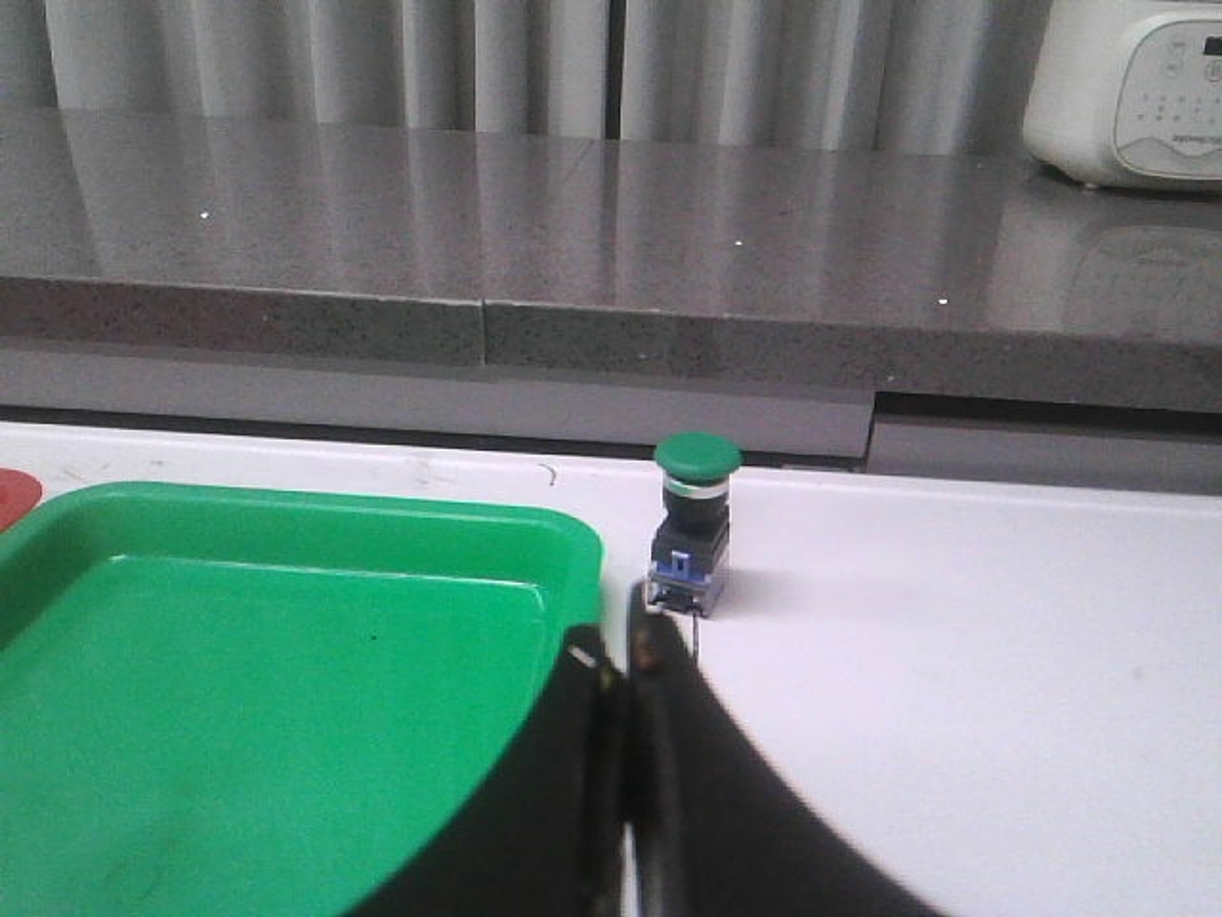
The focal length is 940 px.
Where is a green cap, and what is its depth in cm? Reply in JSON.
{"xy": [690, 457], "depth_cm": 40.5}
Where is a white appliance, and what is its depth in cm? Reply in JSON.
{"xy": [1127, 90], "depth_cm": 81.3}
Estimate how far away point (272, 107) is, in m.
1.10
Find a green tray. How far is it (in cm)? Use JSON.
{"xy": [260, 686], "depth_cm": 37.0}
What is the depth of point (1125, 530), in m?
0.51
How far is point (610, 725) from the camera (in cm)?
8.9
